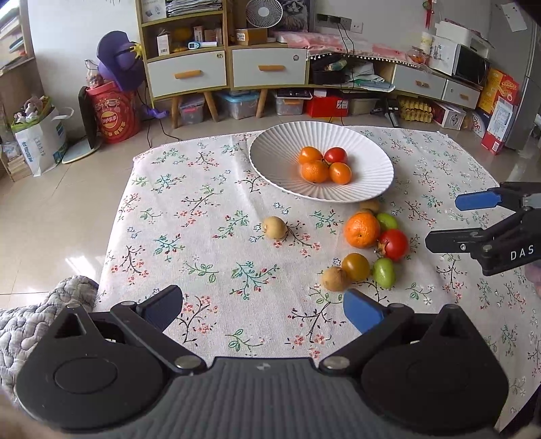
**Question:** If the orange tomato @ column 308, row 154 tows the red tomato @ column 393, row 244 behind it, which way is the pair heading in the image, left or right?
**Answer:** Left.

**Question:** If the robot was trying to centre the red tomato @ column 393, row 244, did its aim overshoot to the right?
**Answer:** No.

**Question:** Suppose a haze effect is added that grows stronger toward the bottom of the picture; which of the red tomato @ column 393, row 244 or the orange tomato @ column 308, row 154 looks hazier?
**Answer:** The red tomato.

